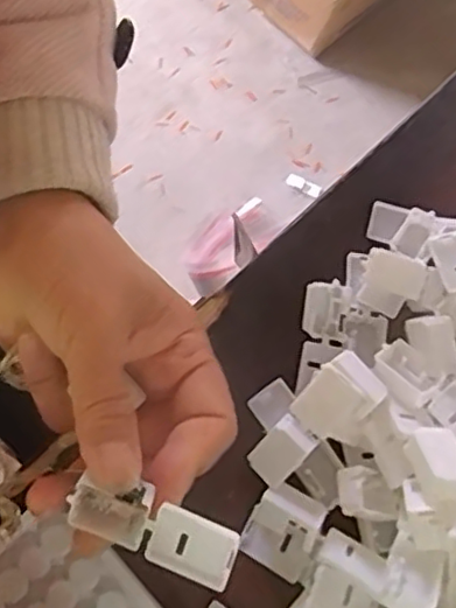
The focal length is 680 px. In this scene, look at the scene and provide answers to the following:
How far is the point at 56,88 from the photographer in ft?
0.953

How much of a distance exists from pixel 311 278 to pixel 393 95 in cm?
93.9

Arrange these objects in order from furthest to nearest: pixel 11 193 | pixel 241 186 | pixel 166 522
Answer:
pixel 241 186 > pixel 11 193 > pixel 166 522

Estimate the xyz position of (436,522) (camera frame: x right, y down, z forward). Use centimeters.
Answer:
(7.5, 7.8, 28.0)

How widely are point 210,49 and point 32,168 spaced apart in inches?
37.81

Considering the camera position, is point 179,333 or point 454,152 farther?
point 454,152

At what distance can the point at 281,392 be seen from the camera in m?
0.324

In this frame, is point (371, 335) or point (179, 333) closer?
point (179, 333)

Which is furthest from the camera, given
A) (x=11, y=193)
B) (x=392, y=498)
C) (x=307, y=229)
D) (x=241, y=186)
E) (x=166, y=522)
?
(x=241, y=186)

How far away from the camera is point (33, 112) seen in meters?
0.282

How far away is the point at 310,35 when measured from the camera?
3.708 ft

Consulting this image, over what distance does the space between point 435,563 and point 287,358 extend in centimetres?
9.6

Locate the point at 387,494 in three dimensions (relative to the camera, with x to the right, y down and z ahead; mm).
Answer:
(64, 76, 310)

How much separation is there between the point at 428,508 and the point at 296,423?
0.058 metres

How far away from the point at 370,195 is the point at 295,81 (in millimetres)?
884

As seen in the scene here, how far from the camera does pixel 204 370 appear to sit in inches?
10.52

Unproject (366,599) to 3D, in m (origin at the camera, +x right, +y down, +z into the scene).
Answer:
(0.054, 0.115, 0.306)

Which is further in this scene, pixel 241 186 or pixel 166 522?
pixel 241 186

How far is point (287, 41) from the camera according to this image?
3.847 ft

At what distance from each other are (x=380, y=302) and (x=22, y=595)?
196mm

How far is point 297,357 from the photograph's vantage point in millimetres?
331

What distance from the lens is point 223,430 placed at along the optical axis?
0.858 ft

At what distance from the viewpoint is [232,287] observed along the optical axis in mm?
337
